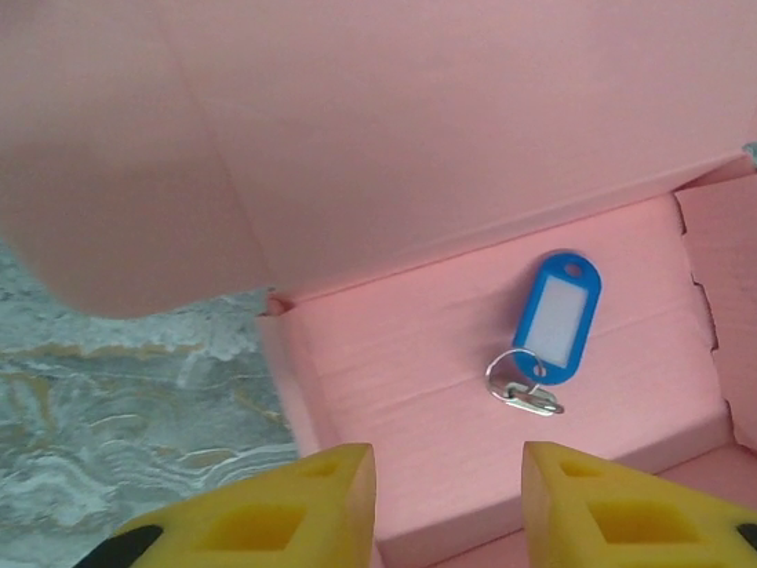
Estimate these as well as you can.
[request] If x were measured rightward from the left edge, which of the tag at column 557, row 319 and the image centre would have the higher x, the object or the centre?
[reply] the object
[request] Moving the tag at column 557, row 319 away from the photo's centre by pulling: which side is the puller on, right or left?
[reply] right
